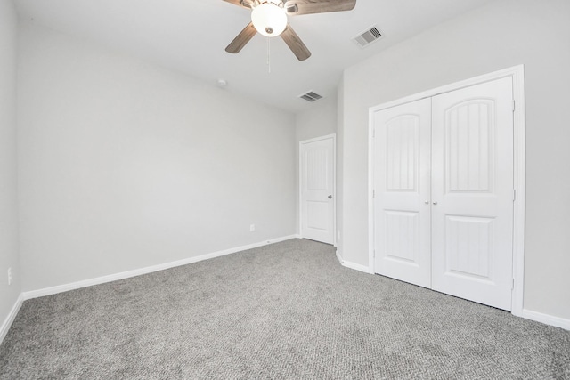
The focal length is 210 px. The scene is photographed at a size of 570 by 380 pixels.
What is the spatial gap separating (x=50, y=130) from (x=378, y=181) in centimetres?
359

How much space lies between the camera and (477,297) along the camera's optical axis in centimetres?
195

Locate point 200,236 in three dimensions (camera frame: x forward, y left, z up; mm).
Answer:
(3230, 1285, -707)

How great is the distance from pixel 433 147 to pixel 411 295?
1523 mm

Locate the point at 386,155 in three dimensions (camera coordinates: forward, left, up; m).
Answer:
(2.53, -1.21, 0.42)

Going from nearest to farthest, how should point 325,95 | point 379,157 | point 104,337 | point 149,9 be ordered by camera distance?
1. point 104,337
2. point 149,9
3. point 379,157
4. point 325,95

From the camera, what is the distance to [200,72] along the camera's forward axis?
2996 millimetres

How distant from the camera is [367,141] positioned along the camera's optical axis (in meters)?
2.69

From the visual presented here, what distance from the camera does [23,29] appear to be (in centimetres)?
204

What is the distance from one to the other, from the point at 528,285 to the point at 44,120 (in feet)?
15.2

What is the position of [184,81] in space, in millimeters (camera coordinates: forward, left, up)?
(3053, 1445, 1567)

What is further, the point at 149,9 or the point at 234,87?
the point at 234,87

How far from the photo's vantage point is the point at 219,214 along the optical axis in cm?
346

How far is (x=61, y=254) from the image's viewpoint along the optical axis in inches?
86.7

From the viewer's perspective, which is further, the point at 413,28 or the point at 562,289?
the point at 413,28

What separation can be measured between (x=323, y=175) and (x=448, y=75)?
2.37 m

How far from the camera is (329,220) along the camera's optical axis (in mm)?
4055

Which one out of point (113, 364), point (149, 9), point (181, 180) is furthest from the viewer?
point (181, 180)

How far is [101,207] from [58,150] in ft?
2.29

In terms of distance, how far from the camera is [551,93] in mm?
1627

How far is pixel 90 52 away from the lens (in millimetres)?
2357

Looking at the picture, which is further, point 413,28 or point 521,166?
point 413,28

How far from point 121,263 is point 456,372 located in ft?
10.6
